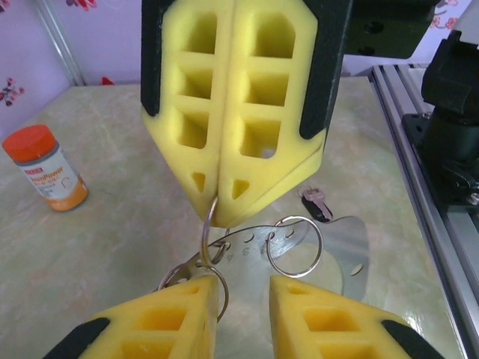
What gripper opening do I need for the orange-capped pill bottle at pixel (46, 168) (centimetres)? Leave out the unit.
5.0
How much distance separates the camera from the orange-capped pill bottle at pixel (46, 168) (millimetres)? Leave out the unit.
351
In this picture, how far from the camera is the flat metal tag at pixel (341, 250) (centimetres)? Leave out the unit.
30.7
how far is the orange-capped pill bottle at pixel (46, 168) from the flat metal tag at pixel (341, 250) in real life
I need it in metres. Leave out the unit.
0.353
